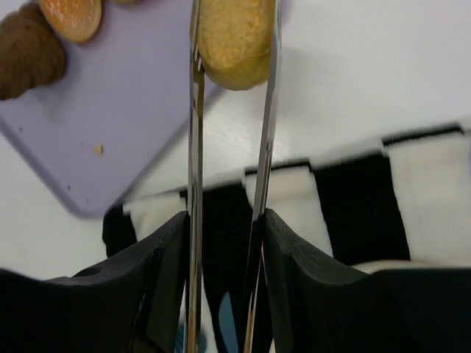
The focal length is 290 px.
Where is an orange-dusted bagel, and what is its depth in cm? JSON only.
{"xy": [76, 18], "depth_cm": 25.6}
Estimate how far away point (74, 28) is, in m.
0.259
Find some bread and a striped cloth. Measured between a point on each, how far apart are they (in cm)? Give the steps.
Bread: pixel (236, 29), depth: about 14.2 cm
Striped cloth: pixel (388, 198), depth: about 22.5 cm
Offset across the image: about 14.7 cm
Depth offset = 22.5 - 14.2 = 8.3 cm
Straight-line distance = sqrt(offset across the image^2 + depth offset^2) = sqrt(14.7^2 + 8.3^2) = 16.9 cm
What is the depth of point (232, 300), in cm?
25.6
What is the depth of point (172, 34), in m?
0.268
